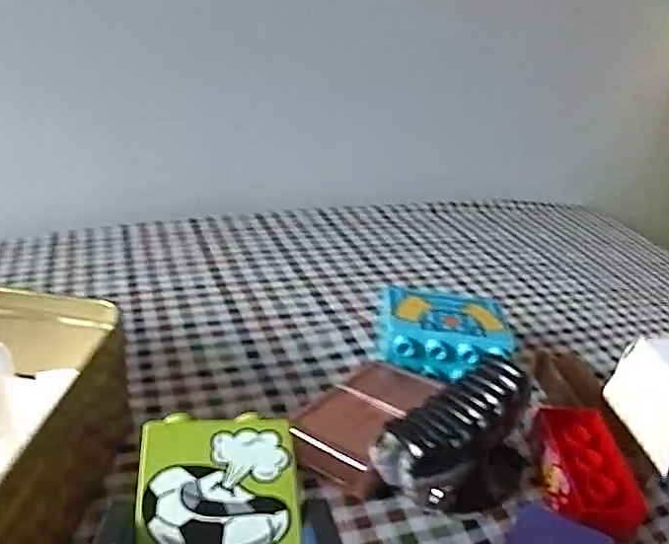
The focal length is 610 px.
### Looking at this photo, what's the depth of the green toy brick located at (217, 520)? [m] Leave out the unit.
0.106

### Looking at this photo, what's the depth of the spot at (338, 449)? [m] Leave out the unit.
0.214

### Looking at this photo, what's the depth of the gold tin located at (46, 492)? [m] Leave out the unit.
0.156

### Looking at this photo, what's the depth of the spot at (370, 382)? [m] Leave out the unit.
0.260

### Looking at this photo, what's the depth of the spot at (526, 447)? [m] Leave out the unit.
0.254

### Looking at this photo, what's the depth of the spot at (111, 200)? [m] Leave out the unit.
0.456

